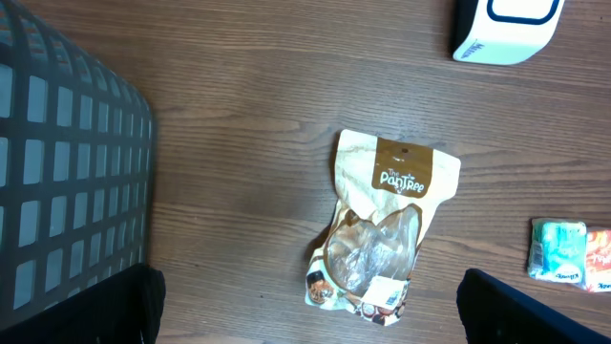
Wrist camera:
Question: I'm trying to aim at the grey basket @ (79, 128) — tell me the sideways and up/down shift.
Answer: 162 millimetres left / 4 millimetres up.

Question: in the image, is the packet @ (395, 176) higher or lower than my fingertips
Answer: Higher.

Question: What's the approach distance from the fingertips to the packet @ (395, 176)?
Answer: Approximately 241 millimetres.

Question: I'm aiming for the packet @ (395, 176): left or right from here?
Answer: Right.

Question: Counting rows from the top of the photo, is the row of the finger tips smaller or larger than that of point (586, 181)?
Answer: Larger.

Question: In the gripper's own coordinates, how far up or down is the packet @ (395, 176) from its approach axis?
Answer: 85 millimetres down.

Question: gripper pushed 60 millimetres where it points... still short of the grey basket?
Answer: Yes.

